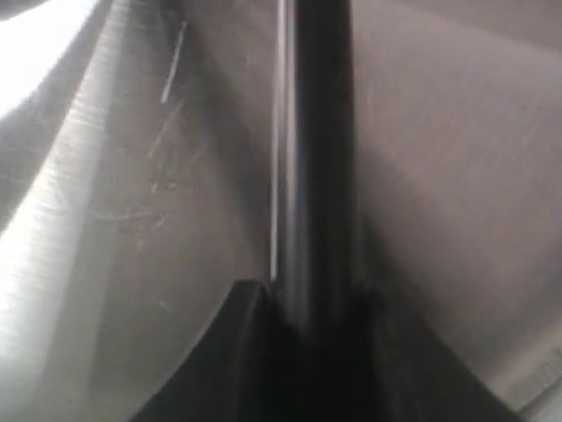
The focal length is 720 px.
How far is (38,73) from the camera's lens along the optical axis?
0.539 ft

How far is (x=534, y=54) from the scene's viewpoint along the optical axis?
0.513 feet

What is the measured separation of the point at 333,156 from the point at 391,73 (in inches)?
2.03

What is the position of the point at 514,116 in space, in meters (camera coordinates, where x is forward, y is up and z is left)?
(0.157, 0.021, -0.052)

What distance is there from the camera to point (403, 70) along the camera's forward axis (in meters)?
0.159

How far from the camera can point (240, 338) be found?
0.318ft

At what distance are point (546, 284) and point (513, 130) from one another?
0.034 metres

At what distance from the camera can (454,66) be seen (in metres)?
0.158

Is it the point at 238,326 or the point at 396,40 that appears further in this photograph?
the point at 396,40

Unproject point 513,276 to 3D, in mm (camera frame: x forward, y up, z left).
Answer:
(158, -14, -51)

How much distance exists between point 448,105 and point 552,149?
25 millimetres

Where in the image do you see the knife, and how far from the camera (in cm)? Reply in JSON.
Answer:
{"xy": [311, 95], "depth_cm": 11.7}

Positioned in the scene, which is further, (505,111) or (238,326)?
(505,111)

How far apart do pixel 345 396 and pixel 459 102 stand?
0.299ft

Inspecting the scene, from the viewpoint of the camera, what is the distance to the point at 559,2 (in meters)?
0.156

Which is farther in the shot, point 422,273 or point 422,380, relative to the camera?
point 422,273

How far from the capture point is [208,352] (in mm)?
93

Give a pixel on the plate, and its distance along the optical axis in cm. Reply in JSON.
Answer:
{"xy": [542, 124], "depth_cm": 15.7}

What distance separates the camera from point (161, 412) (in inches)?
3.12
